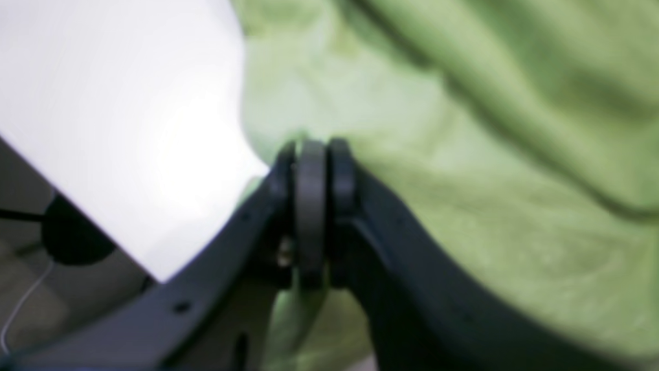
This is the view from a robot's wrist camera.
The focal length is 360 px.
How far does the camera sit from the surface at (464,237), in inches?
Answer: 6.4 in
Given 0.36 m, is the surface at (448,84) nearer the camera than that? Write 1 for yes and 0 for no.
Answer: 1
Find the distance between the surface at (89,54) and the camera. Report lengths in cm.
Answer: 20.2 cm
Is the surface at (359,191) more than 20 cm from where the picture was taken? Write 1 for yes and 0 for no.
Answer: 0
